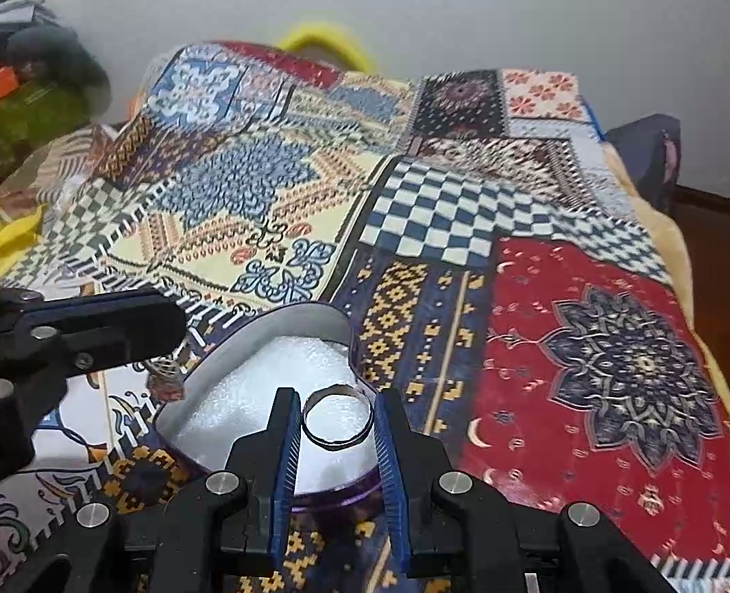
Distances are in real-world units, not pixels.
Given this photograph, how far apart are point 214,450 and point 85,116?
71.79 inches

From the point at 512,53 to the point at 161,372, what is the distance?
4.464 ft

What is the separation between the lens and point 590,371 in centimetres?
18.6

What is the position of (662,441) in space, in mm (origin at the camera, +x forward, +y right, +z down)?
(154, 141, 67)

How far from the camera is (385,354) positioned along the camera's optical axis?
0.212m

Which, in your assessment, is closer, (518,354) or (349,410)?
(349,410)

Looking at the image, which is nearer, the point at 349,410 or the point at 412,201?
the point at 349,410

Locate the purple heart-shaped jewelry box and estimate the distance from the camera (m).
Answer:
[235, 394], 0.179 m

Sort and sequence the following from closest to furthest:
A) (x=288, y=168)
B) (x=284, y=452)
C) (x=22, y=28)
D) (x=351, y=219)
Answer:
(x=284, y=452) → (x=351, y=219) → (x=288, y=168) → (x=22, y=28)

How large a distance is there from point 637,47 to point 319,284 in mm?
1418

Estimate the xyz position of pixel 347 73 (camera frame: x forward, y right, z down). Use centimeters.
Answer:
(67.7, -2.4, -39.4)

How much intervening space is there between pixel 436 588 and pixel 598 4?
4.777 feet

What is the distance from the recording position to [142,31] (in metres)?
1.168

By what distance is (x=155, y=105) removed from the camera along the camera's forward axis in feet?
1.658

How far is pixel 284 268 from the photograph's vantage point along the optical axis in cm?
25.4

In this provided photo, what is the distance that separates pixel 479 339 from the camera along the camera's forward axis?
0.688 feet

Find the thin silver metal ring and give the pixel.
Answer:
[338,416]

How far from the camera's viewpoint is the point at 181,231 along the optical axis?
11.13 inches

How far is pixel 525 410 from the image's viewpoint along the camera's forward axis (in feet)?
0.582

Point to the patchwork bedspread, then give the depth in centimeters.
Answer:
(585,339), 20.0 centimeters
